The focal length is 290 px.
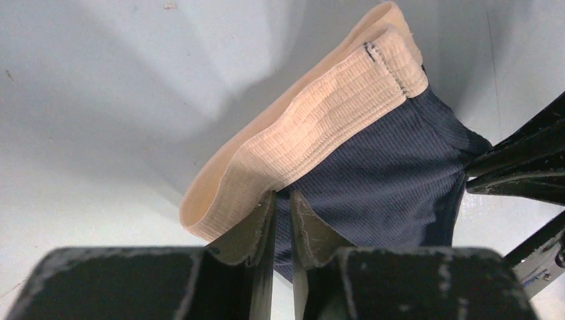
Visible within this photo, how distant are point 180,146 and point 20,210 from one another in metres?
0.068

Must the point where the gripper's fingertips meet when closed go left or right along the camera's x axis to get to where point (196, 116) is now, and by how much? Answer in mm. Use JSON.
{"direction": "left", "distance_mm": 37}

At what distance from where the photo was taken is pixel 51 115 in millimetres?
106

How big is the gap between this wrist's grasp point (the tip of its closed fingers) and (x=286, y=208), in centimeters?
0.9

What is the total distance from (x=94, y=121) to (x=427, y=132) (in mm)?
167

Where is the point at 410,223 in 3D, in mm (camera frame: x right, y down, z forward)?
(89, 44, 202)

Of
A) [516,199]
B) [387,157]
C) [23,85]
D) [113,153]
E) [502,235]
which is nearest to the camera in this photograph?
[23,85]

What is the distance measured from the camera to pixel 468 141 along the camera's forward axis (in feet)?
0.579

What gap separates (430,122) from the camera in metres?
0.161

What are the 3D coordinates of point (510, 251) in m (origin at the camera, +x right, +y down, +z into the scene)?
(0.258, 0.103, 0.323)

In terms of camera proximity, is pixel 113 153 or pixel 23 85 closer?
pixel 23 85

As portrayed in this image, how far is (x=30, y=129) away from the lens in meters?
0.106

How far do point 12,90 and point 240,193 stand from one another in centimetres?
9.3

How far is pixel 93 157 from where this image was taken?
0.118m

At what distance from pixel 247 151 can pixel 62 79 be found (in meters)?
0.075

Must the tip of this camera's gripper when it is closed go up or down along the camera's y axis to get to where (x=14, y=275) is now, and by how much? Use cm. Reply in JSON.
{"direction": "down", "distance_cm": 3.2}

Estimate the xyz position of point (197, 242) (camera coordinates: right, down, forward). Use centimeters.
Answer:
(-4.8, 4.5, 15.6)

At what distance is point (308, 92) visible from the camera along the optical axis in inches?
5.22

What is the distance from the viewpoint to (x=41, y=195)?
117 mm

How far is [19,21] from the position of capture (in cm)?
9.3

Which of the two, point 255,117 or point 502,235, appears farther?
point 502,235

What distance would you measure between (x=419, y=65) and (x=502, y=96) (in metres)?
0.109

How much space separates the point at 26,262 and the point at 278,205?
0.117m

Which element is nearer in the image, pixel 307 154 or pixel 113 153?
pixel 113 153

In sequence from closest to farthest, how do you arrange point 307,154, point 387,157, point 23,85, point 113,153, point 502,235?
point 23,85 < point 113,153 < point 307,154 < point 387,157 < point 502,235

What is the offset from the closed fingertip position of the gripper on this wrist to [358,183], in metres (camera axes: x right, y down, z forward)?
(0.045, -0.006, 0.018)

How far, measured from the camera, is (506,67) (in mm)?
189
